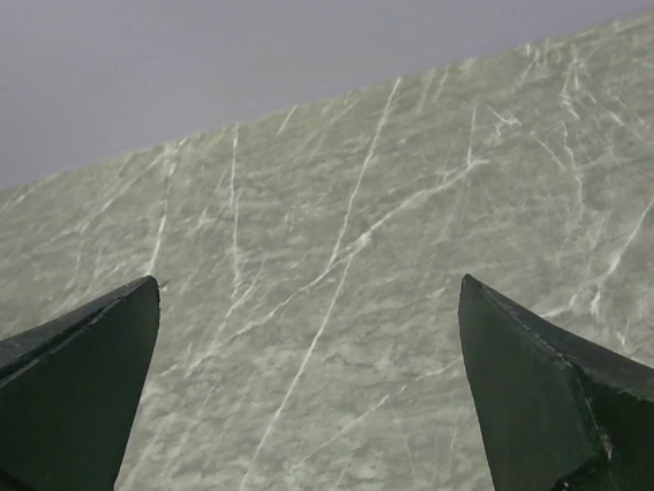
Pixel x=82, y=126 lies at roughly 0.802 meters from the camera.
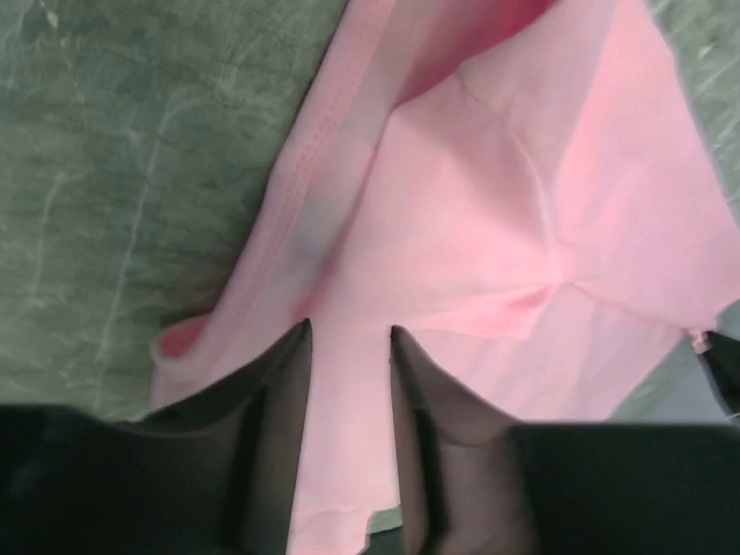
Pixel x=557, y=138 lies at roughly 0.205 meters from the camera.
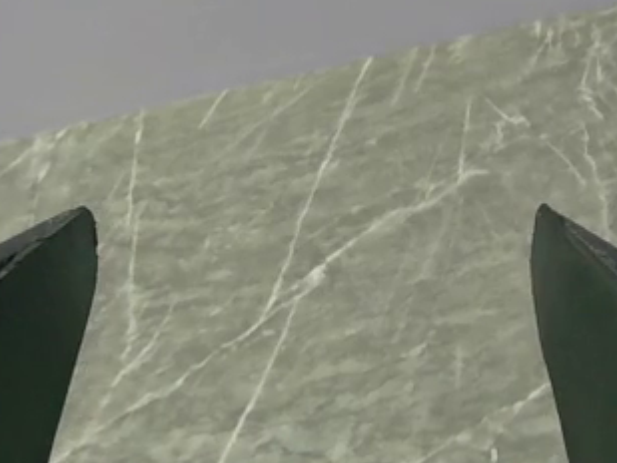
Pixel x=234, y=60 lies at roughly 0.764 meters from the camera.
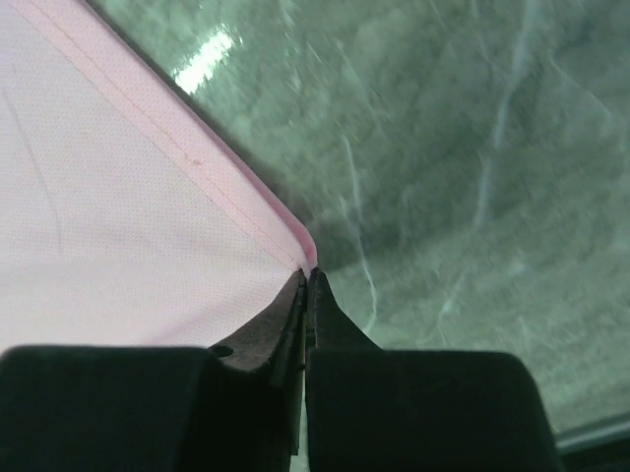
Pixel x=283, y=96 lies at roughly 0.121 meters from the camera.
